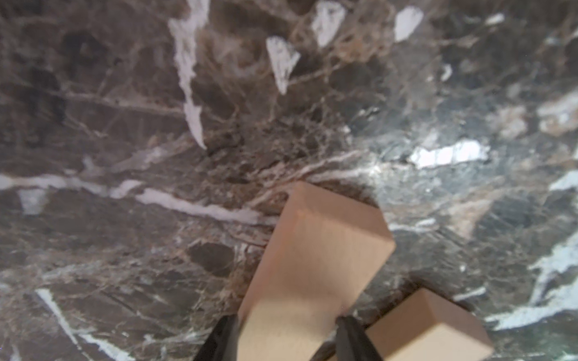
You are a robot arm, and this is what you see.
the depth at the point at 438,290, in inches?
4.1 in or so.
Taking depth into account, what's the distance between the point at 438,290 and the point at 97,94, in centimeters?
Roughly 12.5 cm.
